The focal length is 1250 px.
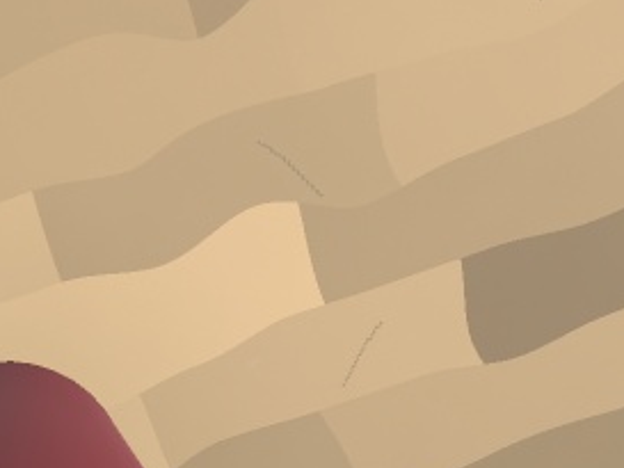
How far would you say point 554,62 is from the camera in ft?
0.885

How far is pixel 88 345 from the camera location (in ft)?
0.839

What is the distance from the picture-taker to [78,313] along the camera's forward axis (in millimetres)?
255

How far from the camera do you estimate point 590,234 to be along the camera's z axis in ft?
0.909

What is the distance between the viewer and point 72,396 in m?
0.231

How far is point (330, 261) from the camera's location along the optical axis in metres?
0.265

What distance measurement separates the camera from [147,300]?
25.7cm
